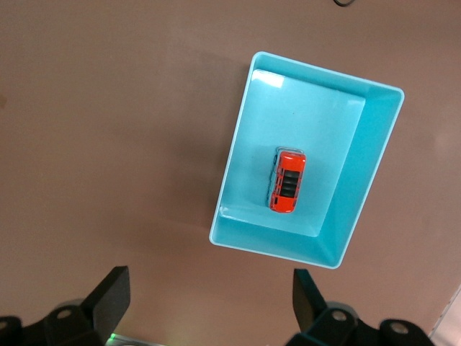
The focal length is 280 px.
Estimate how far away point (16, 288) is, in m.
0.610
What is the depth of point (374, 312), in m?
0.639
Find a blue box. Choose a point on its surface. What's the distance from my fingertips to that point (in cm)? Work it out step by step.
Where the fingertips would meet: at (213, 275), depth ≈ 16.4 cm
Blue box: at (333, 115), depth ≈ 52.7 cm
Forward = object depth − fingertip depth = 52.7 − 16.4 = 36.3 cm
Right of the fingertips ≈ 20.3 cm
Down from the fingertips ≈ -17.1 cm
Total distance = √(forward² + right² + down²) = √(36.3² + 20.3² + (-17.1)²) = 45.0 cm
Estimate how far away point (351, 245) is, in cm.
59.5
